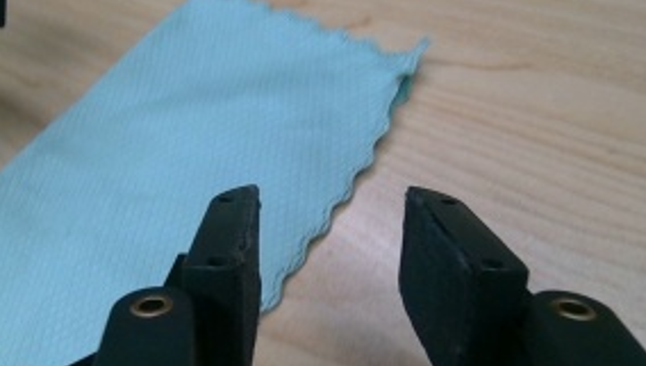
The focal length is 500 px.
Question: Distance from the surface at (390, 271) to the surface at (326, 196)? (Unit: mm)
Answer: approximately 33 millimetres

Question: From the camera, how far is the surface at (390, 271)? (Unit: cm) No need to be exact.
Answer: approximately 14 centimetres

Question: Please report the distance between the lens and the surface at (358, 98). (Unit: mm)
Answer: approximately 184 millimetres

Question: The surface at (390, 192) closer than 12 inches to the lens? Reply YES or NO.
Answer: YES

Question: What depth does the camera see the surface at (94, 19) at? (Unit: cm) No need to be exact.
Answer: approximately 25 centimetres

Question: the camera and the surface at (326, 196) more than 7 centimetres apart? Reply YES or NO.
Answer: YES

